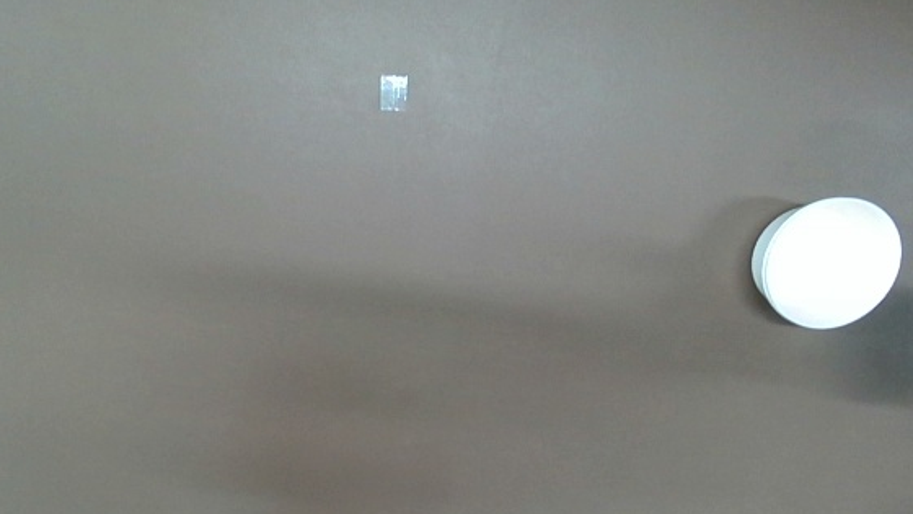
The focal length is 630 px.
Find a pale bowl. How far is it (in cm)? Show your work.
Position in the image: (827, 265)
Edge pixels: (808, 204), (848, 323)
Span in pixels = sqrt((848 - 808)^2 + (323 - 204)^2) = 126 px
True span: about 11.9 cm
Depth = focal length * true span / span in pixels = 630 * 11.9 / 126 = 59.5 cm
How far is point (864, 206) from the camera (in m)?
0.569
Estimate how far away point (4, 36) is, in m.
0.572
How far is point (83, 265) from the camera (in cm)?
63.2
